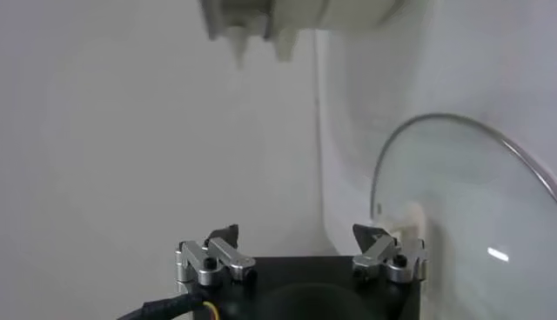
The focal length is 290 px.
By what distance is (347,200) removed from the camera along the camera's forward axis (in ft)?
1.760

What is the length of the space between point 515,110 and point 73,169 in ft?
2.522

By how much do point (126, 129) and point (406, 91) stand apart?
0.574 meters

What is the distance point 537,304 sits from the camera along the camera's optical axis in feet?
0.637

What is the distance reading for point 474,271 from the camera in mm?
243

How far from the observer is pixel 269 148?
0.681 meters

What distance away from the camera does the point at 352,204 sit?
0.513 meters

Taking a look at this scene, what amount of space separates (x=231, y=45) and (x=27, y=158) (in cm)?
59.6

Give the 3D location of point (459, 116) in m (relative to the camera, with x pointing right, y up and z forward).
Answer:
(0.157, 0.041, 0.249)

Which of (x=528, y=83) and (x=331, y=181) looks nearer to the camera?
(x=528, y=83)

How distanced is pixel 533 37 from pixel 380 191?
24.5 centimetres

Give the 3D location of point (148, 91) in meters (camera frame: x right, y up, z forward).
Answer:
(-0.291, 0.155, 0.623)

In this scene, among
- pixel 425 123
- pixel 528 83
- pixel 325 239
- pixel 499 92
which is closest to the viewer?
pixel 528 83

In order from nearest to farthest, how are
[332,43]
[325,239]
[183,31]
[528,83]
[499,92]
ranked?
[528,83]
[499,92]
[332,43]
[183,31]
[325,239]

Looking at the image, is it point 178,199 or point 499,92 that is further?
point 178,199

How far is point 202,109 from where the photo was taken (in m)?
0.645

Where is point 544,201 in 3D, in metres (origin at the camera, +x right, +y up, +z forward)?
(0.172, -0.025, 0.185)

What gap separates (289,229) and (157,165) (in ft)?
1.155

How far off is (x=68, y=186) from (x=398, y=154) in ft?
2.270

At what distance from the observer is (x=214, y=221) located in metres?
0.694

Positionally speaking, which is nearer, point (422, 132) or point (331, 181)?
point (422, 132)

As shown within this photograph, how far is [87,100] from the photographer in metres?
0.613

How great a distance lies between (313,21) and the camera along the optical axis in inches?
12.63
